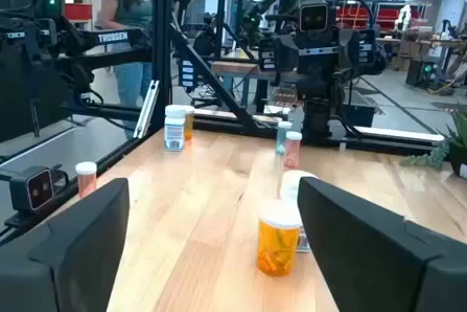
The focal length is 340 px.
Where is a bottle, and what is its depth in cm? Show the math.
Location: (174, 111)
Edge pixels: (173, 150), (175, 105)
Span in pixels = sqrt((175 - 173)^2 + (150 - 105)^2) = 45 px
True span: about 8.9 cm
Distance = focal length * true span / span in pixels = 340 * 8.9 / 45 = 67.2 cm
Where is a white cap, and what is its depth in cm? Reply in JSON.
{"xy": [87, 168], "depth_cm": 43.9}
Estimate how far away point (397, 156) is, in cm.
68.8
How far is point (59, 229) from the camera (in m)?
0.070
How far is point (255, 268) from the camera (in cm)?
35.8
